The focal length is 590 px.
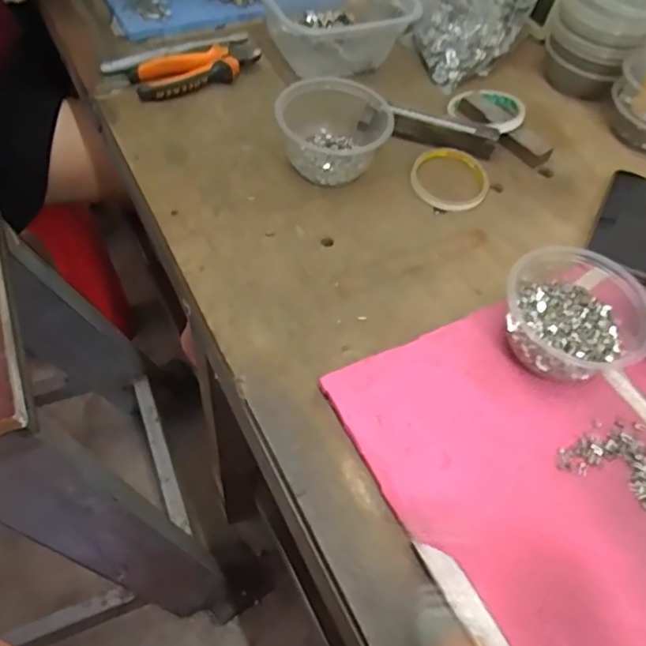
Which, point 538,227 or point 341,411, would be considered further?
point 538,227

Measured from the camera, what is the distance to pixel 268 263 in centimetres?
54.0

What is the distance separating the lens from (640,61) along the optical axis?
2.200ft

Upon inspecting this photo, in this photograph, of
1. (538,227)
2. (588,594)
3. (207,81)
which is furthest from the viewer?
(207,81)

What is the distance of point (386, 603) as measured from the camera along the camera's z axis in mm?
384

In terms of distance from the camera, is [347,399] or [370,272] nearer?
[347,399]

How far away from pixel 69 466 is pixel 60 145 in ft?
1.472

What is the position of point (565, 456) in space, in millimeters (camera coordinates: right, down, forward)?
(186, 102, 448)

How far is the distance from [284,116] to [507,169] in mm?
249

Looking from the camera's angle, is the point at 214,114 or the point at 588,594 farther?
the point at 214,114

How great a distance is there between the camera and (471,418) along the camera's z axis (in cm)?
46.0

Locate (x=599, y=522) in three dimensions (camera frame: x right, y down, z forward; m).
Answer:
(0.200, 0.144, 0.424)

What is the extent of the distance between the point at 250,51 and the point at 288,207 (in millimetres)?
235

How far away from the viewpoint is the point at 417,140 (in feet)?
2.116

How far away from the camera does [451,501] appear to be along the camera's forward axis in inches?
16.67

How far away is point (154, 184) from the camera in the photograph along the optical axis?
58.9cm

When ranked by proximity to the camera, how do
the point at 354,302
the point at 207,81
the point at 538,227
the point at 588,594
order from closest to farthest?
the point at 588,594
the point at 354,302
the point at 538,227
the point at 207,81

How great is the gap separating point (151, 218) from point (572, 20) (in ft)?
1.739

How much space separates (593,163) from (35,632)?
0.937m

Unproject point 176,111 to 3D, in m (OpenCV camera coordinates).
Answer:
(-0.160, -0.231, 0.641)

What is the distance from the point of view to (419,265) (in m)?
0.562

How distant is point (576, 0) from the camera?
66.5cm

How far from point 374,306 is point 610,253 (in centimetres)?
40.9
